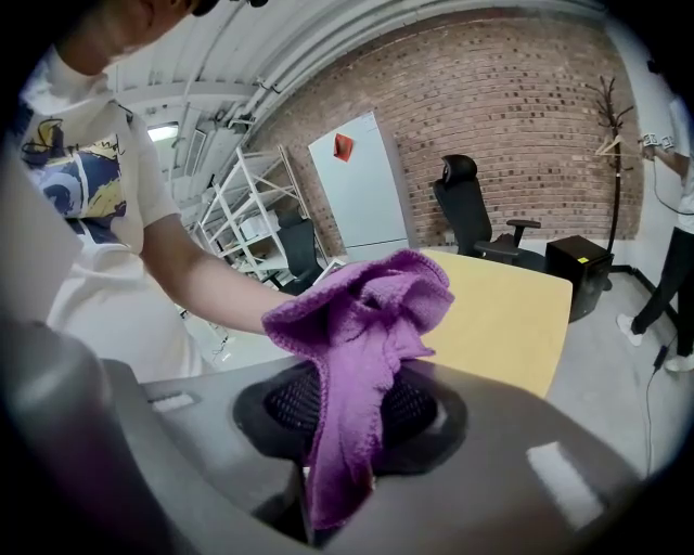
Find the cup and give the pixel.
The camera can't see the cup from here.
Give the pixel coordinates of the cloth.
(363, 325)
